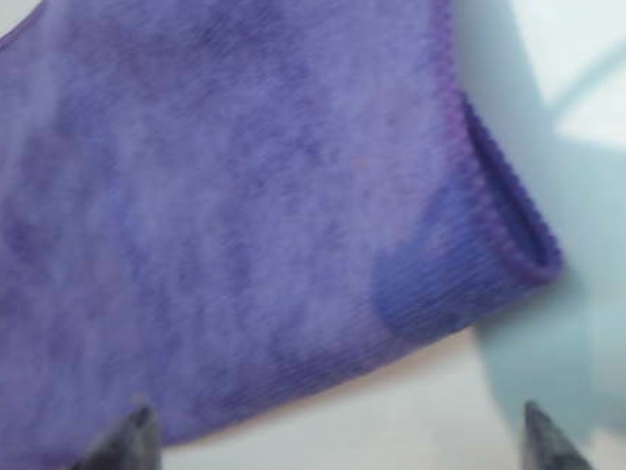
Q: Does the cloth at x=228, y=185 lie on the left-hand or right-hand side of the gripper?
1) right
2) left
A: 2)
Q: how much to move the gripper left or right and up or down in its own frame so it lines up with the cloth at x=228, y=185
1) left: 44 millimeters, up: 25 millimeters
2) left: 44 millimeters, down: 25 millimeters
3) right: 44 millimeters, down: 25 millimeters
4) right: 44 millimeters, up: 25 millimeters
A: 2)
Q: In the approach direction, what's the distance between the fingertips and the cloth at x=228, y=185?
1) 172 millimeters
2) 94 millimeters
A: 2)
